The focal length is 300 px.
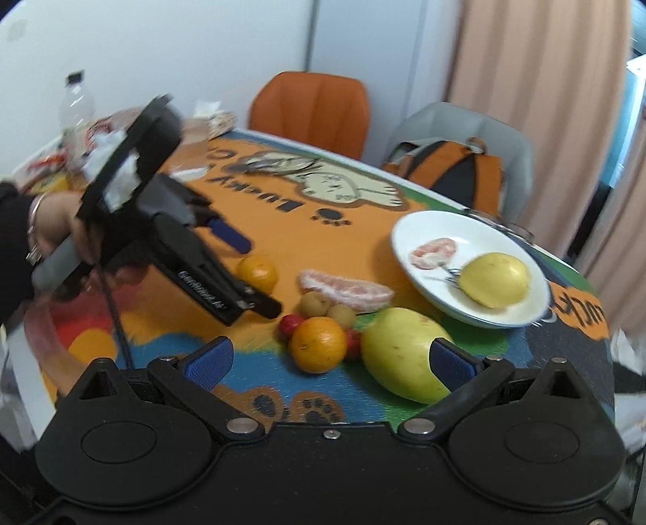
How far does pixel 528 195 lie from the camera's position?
654 millimetres

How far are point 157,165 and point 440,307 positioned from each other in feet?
0.84

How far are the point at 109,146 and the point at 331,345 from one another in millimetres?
202

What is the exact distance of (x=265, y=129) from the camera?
3.397ft

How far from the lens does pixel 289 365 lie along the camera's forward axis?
0.736 feet

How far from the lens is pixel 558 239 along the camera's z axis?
118.8 cm

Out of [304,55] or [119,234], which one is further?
[304,55]

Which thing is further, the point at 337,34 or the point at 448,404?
the point at 337,34

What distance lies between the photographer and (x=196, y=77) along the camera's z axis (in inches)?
28.18

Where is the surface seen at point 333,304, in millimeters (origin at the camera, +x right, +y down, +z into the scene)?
(2, 28, 261)

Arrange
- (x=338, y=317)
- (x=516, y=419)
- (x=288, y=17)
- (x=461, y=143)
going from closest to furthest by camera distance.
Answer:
(x=516, y=419)
(x=338, y=317)
(x=461, y=143)
(x=288, y=17)

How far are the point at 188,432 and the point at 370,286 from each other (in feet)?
0.79

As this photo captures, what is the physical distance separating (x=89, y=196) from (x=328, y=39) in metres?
1.24

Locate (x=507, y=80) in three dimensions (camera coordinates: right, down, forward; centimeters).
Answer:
(84.2, -91.1, 102.3)

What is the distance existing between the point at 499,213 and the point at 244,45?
97.5cm

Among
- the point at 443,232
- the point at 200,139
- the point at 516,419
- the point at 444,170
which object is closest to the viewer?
the point at 516,419

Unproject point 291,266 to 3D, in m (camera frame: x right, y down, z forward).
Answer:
(-0.041, -0.006, 0.315)

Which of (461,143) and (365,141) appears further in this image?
(365,141)

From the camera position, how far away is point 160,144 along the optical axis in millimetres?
139

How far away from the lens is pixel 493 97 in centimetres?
110.5

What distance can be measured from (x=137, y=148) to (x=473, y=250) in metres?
0.38

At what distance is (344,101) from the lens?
0.98 metres

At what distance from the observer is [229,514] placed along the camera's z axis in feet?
0.11
